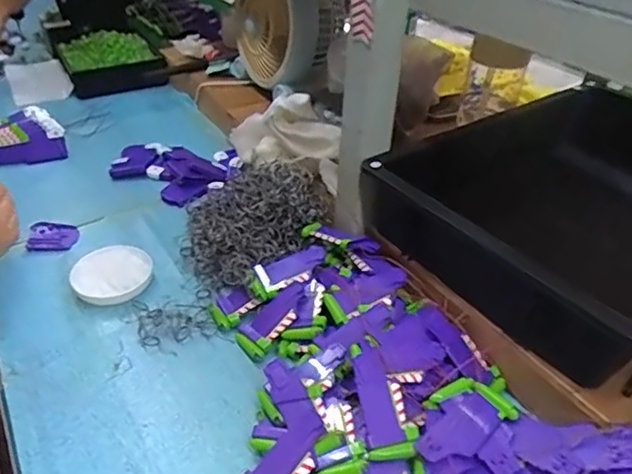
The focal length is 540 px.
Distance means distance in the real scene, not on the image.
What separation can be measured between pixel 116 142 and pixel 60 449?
67.0 centimetres

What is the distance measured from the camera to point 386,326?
539 mm

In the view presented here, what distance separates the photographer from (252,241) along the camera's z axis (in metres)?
0.615

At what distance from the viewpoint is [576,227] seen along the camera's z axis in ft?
2.629

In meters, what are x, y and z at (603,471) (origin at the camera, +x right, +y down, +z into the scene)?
(0.217, 0.178, 0.419)

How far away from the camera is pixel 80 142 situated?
948mm

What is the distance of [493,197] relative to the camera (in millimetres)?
775

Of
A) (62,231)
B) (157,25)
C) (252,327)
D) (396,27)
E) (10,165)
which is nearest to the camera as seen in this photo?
(396,27)

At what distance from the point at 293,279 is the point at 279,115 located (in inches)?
9.81

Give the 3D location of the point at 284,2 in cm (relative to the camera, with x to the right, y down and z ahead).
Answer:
(-5.0, -37.3, 86.1)

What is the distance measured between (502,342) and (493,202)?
312 millimetres

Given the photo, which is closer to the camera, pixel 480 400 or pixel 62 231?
pixel 480 400

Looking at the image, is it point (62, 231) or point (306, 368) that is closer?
point (306, 368)

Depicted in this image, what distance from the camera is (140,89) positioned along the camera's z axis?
1.108 metres

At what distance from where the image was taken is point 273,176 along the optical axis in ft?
2.085

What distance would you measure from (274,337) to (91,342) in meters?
0.199

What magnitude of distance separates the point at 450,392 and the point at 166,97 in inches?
33.45

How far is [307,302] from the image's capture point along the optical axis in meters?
0.580

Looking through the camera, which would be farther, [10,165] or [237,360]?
[10,165]

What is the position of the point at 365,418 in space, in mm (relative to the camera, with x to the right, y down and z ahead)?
(42, 157, 472)

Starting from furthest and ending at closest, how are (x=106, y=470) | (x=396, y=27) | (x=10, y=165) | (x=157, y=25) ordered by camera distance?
(x=157, y=25) > (x=10, y=165) > (x=396, y=27) > (x=106, y=470)

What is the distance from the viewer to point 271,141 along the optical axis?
80.1cm

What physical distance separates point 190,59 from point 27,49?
0.477m
